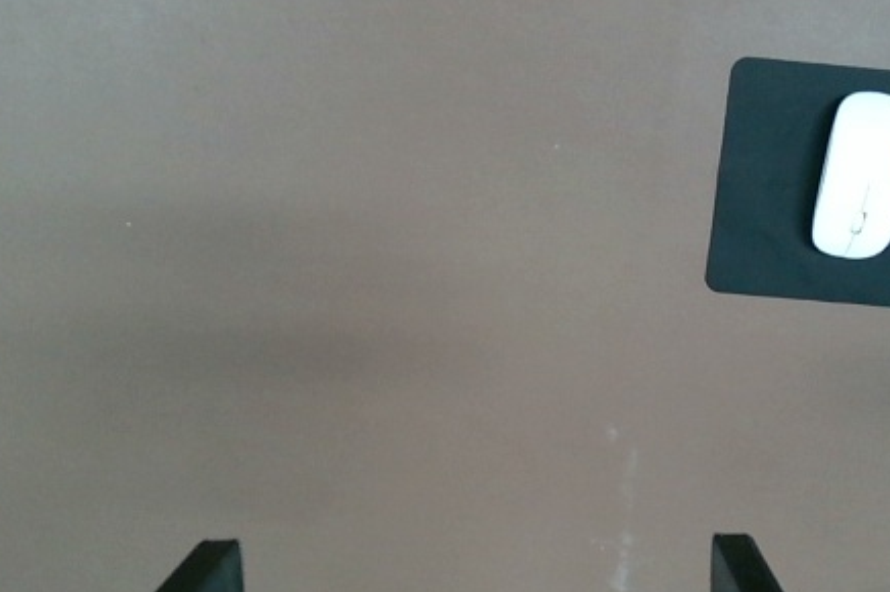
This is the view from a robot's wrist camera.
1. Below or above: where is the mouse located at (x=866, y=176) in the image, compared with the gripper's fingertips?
Above.
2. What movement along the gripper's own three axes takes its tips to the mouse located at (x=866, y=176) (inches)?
Right 9.1 in, up 3.2 in, forward 14.4 in.
